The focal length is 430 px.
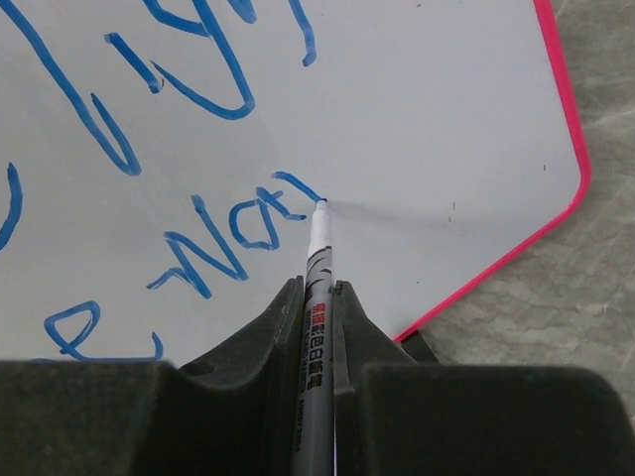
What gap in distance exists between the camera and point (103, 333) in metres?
0.195

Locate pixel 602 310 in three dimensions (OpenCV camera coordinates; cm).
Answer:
(17.0, 4.4, 24.7)

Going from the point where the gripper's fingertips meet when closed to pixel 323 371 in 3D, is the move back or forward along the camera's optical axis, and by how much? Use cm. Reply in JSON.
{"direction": "back", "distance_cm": 5.0}

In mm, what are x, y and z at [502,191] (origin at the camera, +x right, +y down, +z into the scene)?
(94, -23, 214)

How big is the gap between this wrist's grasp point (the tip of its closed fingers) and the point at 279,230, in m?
0.049

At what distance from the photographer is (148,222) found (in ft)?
0.559

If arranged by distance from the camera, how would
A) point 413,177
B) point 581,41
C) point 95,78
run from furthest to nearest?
point 581,41
point 413,177
point 95,78

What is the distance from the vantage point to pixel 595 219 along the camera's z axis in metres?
0.255

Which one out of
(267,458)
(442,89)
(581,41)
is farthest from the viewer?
(581,41)

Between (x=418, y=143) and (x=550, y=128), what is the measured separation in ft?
0.235

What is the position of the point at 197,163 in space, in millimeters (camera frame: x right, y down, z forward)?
(-44, -28, 162)

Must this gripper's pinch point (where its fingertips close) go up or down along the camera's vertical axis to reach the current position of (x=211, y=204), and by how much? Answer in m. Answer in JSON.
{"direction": "up", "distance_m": 0.031}

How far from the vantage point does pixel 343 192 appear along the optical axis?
0.187 metres

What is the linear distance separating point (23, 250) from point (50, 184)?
0.099 feet

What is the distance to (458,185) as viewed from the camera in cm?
20.3

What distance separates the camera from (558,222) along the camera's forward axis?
9.40 inches

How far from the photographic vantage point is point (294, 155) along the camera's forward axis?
0.560ft

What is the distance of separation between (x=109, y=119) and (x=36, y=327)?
3.88 inches

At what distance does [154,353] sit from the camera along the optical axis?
0.689ft

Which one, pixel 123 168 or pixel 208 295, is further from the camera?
pixel 208 295

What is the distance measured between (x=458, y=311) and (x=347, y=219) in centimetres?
12.1

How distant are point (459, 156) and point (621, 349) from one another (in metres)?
0.160

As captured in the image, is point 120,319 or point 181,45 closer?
point 181,45

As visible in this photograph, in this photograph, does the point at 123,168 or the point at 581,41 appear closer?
the point at 123,168

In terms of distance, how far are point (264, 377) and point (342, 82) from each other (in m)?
0.120

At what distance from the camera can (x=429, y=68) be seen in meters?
0.166

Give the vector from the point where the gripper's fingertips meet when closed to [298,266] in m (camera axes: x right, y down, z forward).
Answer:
(-0.010, -0.005, 0.054)
